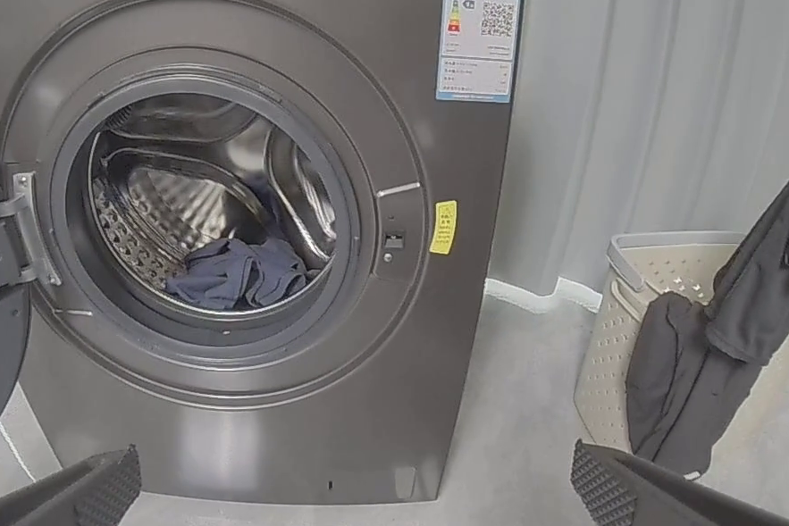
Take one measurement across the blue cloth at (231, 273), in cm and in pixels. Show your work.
Real size ≈ 18.5 cm
Endpoints: (166, 281), (302, 265)
Size in the image = √((302 - 166)² + (281 - 265)²) = 137 px
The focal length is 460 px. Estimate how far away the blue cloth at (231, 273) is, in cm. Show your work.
Depth = focal length × real size / size in the image = 460 × 18.5 / 137 = 62.1 cm
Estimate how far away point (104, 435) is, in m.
0.571
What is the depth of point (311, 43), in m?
0.372
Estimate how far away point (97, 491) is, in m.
0.081
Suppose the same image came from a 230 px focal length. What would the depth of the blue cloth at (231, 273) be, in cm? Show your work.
Depth = focal length × real size / size in the image = 230 × 18.5 / 137 = 31.1 cm
